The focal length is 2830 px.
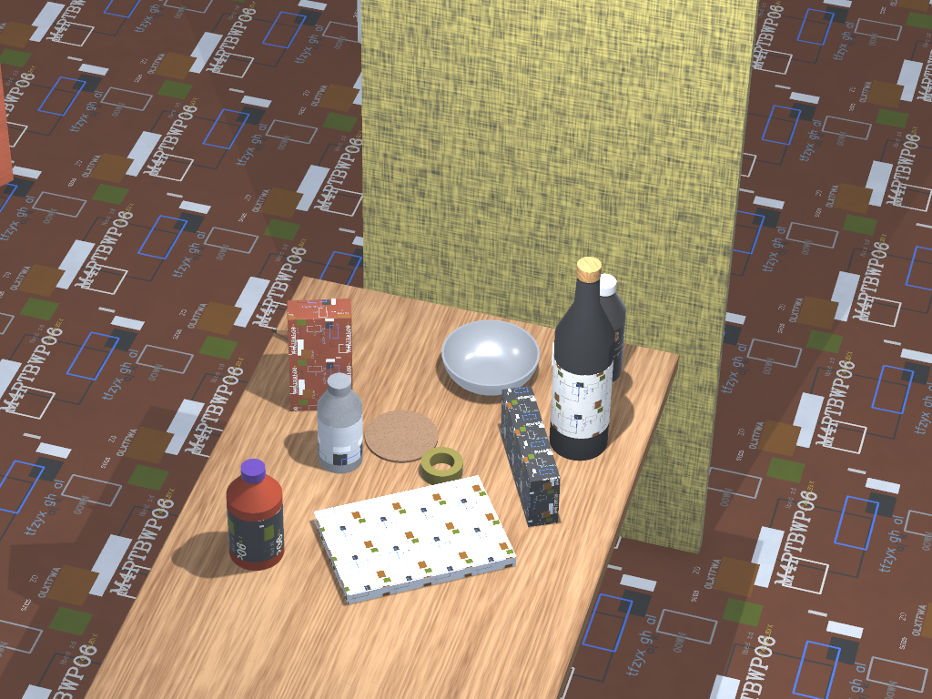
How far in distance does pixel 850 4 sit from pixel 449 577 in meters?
2.440

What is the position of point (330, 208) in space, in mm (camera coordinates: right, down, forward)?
(-243, -253, 5097)

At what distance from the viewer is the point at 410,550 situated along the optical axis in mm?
3512

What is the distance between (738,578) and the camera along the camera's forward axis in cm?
444.2

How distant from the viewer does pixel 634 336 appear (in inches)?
166.02

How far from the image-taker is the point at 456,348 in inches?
148.76

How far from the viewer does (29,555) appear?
4.452m

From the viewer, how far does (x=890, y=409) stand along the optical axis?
15.533ft

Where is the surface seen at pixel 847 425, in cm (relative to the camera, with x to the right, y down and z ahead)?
(63.4, 12.6, 470.3)

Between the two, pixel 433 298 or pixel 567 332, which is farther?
pixel 433 298

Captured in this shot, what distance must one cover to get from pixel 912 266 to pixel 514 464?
5.257 ft

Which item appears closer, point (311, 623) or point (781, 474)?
point (311, 623)

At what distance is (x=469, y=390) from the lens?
3.723 meters

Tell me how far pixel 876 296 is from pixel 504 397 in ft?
4.883

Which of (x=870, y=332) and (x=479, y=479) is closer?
(x=479, y=479)

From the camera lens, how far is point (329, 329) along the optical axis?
3.624 metres

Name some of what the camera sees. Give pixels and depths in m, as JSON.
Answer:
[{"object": "bowl", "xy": [490, 356], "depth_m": 3.795}, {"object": "bottle", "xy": [582, 371], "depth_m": 3.552}]

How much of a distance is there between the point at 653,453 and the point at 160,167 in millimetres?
1273
